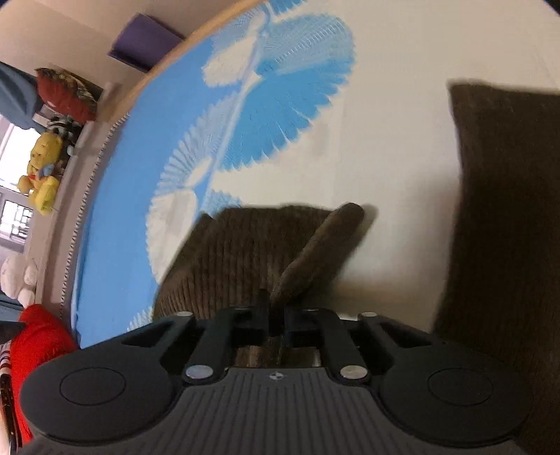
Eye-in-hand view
Estimate how far from the lens the purple box at [143, 42] is. Use centimeters. A rough figure will do. Format: JSON -> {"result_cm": 69}
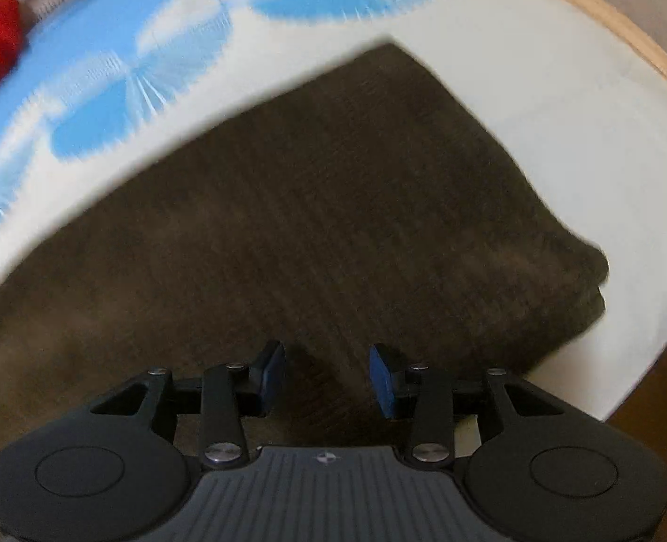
Estimate how far from the lens the point at [250, 0] is. Use centimeters. A rough figure will do. Format: JSON -> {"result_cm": 35}
